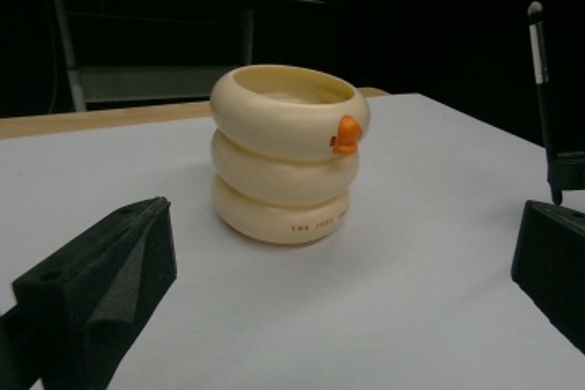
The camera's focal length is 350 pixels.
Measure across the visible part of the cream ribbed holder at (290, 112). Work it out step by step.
Actual size: about 12.9 cm
Edge pixels: (290, 67), (290, 242)
Size in the image = 242 - 67 = 175 px
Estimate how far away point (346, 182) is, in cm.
23.2
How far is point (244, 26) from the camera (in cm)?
168.5
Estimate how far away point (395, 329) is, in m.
0.200
